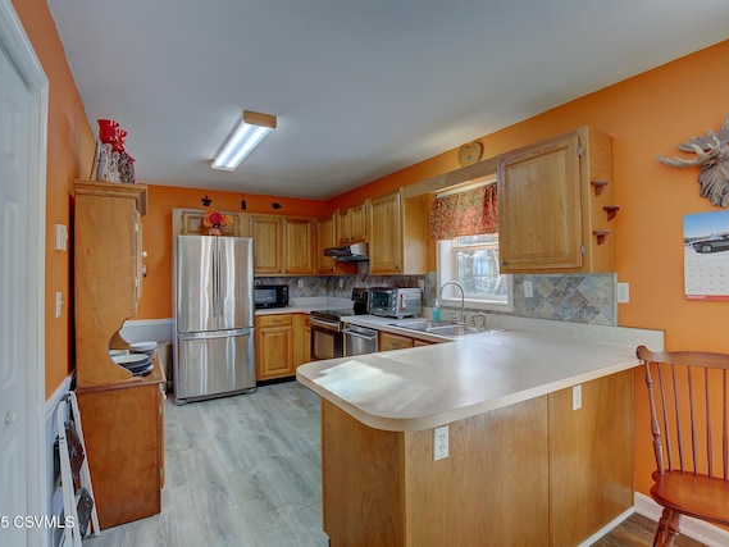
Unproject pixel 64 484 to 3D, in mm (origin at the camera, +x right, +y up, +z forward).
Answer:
(-1315, -928, 1677)

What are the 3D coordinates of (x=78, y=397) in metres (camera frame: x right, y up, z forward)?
(-1.53, -0.67, 2.05)

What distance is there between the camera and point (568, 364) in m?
1.79

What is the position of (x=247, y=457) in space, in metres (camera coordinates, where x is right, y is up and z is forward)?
(-0.88, -1.39, 2.85)

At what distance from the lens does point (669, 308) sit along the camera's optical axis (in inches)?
79.4

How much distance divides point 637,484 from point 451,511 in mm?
1477

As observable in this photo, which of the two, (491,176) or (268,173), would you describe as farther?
(268,173)

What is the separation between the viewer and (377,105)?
2.53 meters

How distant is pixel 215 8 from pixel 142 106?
1262mm

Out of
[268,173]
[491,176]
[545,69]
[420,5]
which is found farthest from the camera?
[268,173]

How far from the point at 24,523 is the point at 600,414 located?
2529 mm

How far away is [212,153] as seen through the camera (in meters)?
3.48

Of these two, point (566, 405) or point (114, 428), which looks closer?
point (566, 405)

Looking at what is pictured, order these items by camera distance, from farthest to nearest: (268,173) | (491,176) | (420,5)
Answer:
(268,173) > (491,176) > (420,5)

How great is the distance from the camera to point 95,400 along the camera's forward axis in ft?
6.86

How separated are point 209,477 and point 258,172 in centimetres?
294

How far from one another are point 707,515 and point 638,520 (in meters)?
0.84

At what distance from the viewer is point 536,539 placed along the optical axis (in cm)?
163

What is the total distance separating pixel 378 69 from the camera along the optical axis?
2079 mm

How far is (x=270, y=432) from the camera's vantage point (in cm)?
331

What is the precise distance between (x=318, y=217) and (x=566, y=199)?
3.77m

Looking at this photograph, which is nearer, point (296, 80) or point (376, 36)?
point (376, 36)

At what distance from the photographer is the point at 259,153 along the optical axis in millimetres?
3498
